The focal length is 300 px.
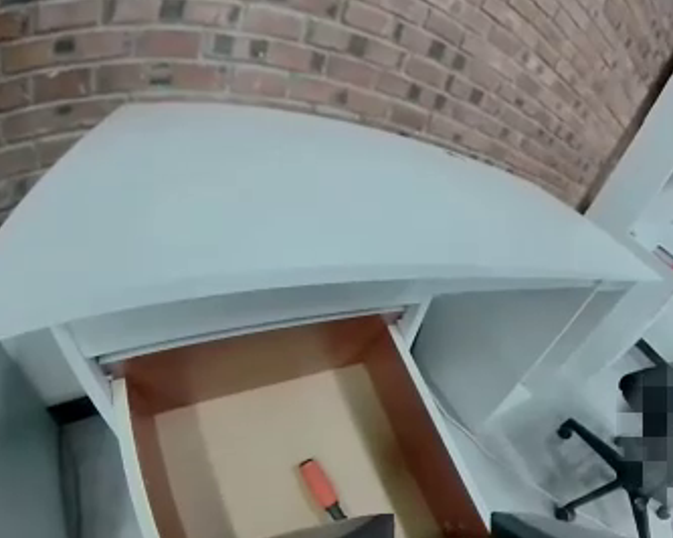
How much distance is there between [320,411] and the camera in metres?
0.365

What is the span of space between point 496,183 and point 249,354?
660 millimetres

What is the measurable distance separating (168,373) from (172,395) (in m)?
0.051

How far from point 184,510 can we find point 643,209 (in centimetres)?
182.5

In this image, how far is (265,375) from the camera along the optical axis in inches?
13.90

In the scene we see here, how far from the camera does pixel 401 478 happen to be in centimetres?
31.8

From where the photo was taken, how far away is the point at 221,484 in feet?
0.936

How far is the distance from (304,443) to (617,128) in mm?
1782

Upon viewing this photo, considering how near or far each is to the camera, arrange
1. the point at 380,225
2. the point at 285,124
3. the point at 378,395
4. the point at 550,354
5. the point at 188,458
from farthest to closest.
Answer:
the point at 550,354, the point at 285,124, the point at 378,395, the point at 188,458, the point at 380,225

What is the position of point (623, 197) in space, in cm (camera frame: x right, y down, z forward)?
(130.1, -46.3, 110.1)

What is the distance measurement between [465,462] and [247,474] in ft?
2.686

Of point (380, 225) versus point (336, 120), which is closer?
point (380, 225)

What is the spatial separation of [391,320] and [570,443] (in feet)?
3.869

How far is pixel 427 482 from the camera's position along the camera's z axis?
296mm

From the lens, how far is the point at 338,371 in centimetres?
41.1

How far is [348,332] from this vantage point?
345 millimetres

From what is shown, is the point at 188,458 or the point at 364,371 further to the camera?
the point at 364,371

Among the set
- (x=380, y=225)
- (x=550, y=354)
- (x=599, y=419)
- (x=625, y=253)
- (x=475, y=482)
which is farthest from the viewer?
(x=599, y=419)

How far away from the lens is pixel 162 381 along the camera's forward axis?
0.921 ft

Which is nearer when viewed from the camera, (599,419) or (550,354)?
(550,354)

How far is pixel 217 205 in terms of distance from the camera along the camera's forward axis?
224 millimetres

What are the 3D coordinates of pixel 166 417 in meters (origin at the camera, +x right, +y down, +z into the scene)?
(-0.201, 0.150, 0.322)

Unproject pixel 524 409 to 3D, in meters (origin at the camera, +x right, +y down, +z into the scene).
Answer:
(0.755, 0.554, 0.994)
